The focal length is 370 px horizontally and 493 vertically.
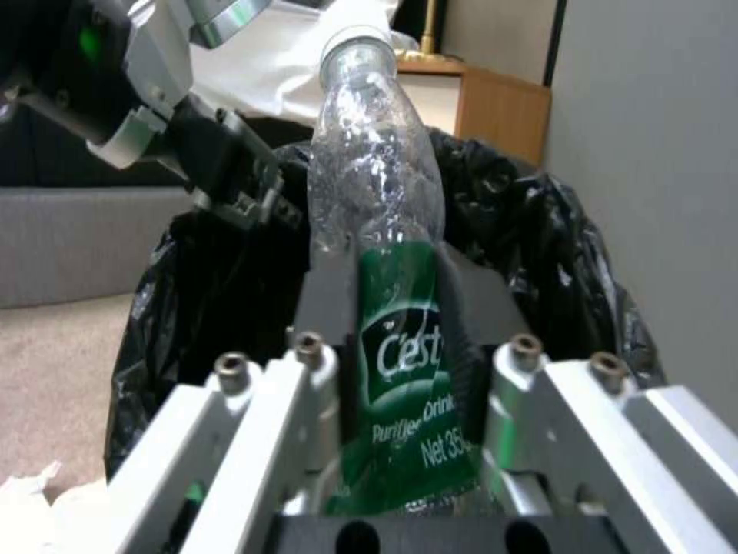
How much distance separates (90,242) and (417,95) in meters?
0.721

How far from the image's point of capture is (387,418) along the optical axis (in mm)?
115

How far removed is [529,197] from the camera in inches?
8.92

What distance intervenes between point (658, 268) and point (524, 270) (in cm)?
66.1

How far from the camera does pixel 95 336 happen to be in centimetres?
67.2

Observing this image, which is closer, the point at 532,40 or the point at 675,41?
the point at 675,41

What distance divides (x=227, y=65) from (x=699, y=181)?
3.154 ft

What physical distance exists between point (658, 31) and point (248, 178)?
2.715ft

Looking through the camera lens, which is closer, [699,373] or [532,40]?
[699,373]

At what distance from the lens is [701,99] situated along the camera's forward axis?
642mm

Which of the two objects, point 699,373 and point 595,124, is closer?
point 699,373

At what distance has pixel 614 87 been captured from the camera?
2.483ft

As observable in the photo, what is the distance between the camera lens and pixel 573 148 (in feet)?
2.751

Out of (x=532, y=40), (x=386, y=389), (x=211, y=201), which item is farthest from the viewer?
(x=532, y=40)

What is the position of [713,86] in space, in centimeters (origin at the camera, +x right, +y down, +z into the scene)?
(58.4, -24.7, 62.8)

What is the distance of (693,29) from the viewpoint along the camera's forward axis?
0.645m

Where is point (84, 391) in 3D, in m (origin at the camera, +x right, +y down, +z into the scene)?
(-0.426, 0.125, 0.559)

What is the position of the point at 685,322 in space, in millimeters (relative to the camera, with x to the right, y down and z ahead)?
(580, 58, 680)

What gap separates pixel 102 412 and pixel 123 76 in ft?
1.665

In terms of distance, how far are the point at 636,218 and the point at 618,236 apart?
44mm

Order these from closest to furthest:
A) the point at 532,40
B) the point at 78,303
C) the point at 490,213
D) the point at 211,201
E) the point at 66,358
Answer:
the point at 211,201 → the point at 490,213 → the point at 66,358 → the point at 78,303 → the point at 532,40

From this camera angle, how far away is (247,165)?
0.681ft

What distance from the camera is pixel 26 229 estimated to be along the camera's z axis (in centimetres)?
71.3
